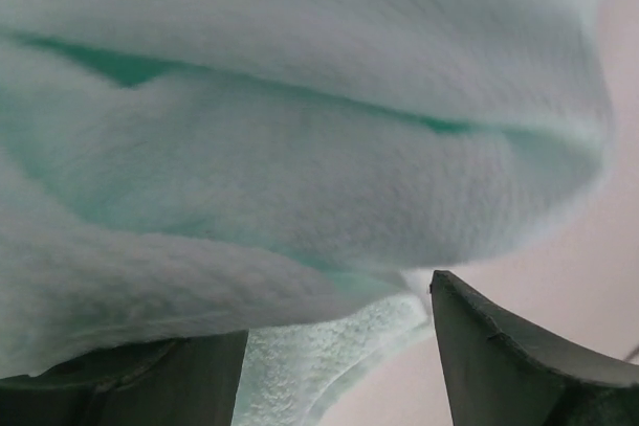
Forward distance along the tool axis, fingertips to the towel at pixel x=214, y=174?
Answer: 0.8cm more.
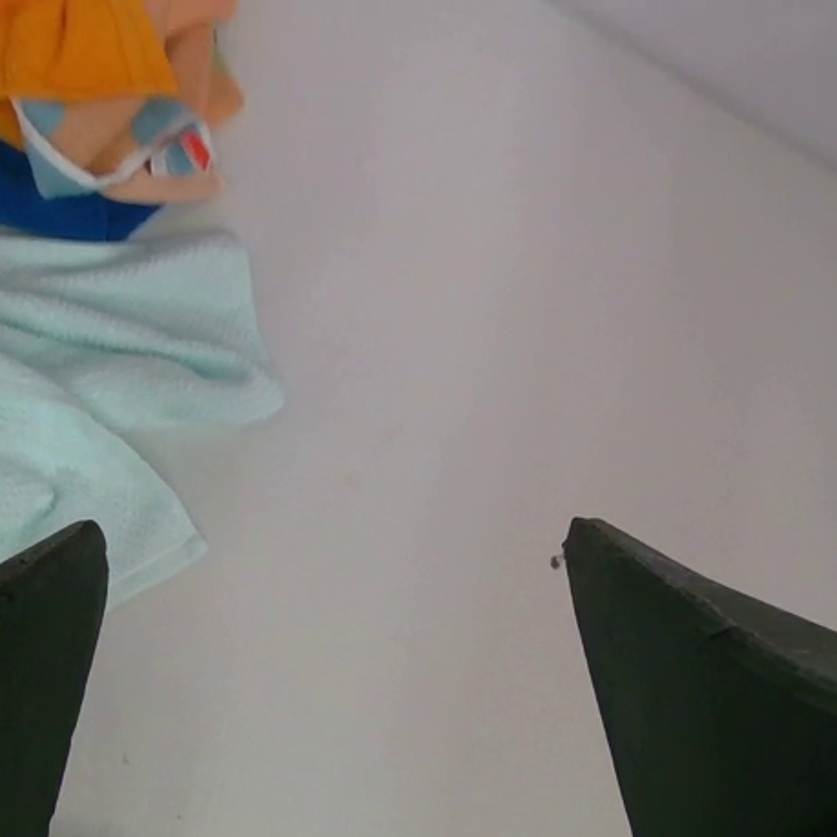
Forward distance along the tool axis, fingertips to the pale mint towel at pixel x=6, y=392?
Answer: 16.4cm more.
